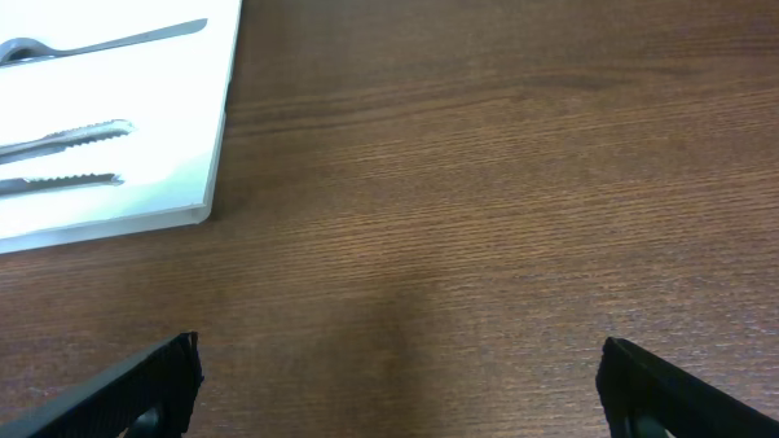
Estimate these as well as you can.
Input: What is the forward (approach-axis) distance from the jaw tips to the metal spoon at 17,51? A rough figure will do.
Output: Approx. 29 cm.
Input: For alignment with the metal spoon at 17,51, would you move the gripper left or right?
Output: Left.
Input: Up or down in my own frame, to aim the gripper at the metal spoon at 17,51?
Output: Up.
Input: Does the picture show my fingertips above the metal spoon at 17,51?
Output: No.
